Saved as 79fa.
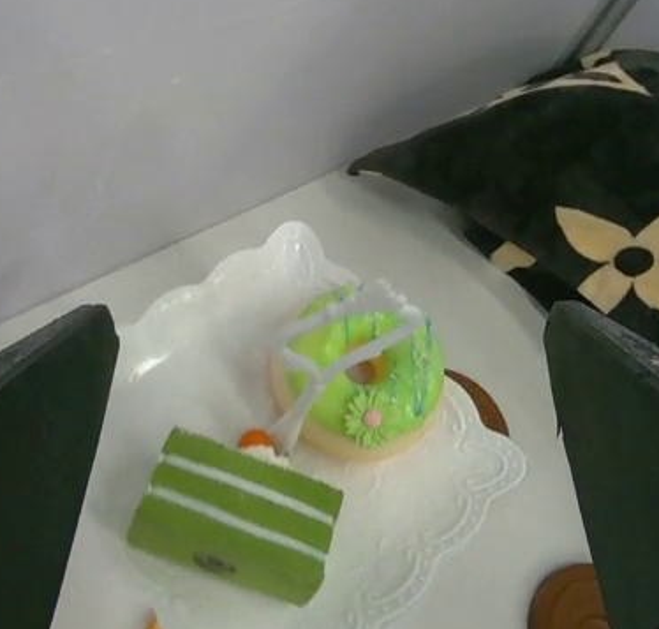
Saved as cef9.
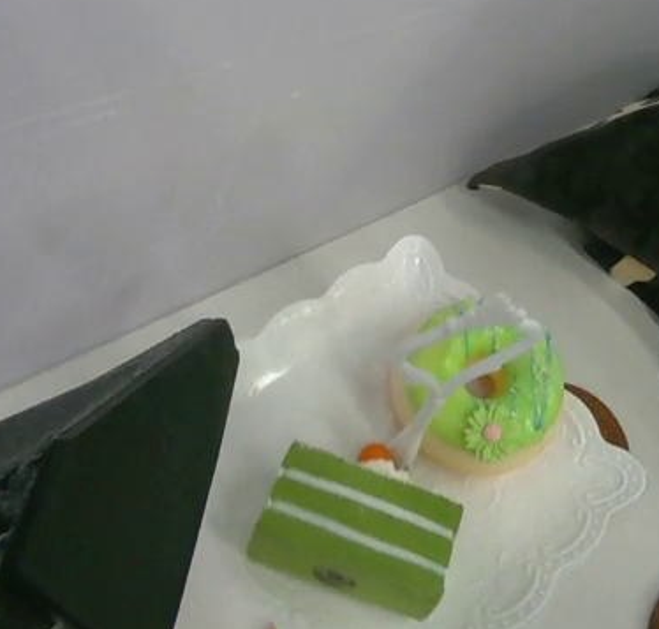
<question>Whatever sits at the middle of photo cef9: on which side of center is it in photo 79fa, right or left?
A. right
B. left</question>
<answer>B. left</answer>
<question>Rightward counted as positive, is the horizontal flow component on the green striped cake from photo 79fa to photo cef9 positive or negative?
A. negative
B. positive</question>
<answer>B. positive</answer>
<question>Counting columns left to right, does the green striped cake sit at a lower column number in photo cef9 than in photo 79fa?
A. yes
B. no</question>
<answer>B. no</answer>
